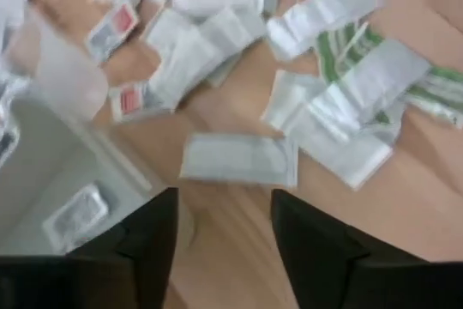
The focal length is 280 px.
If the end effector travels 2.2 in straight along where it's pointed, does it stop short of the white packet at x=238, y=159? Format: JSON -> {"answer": true}
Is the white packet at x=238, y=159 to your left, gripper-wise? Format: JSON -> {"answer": false}
